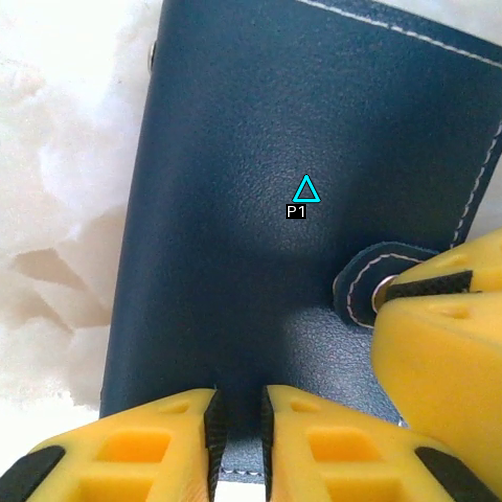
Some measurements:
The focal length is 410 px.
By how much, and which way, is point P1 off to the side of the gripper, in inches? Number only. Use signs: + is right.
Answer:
0.5
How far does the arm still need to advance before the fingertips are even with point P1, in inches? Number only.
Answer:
0.4
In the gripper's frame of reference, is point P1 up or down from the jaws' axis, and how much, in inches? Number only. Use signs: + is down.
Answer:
-1.9
